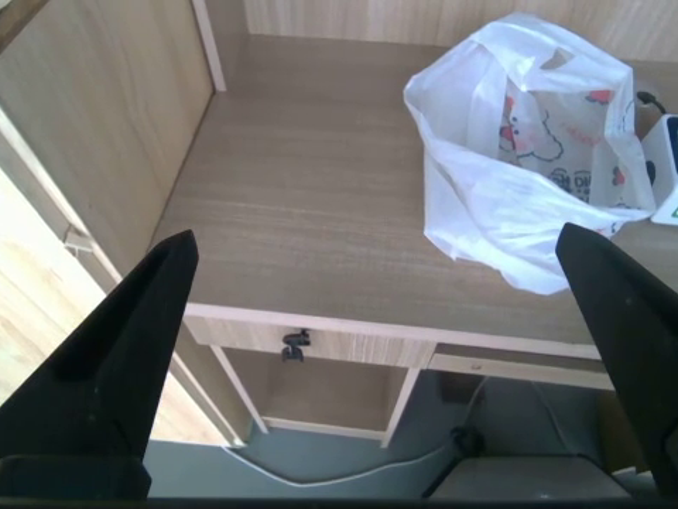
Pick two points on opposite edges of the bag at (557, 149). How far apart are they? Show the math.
Real size ≈ 23.4 cm
Endpoints: (424, 172), (634, 136)
Apparent size = √((634 - 424)² + (172 - 136)²) = 213 px
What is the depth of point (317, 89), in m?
0.637
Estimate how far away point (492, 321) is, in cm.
44.3
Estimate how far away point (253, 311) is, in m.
0.454
